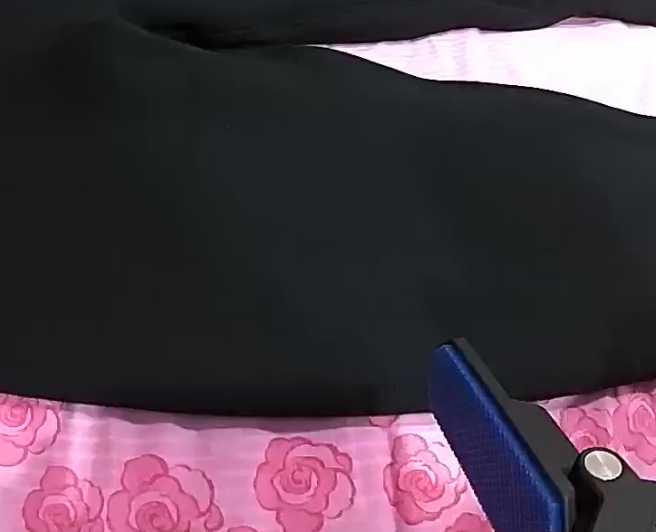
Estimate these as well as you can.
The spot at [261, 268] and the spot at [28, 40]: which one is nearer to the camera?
The spot at [261, 268].
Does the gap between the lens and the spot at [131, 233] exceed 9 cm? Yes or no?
Yes.
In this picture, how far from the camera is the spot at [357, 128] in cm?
25.3 cm.
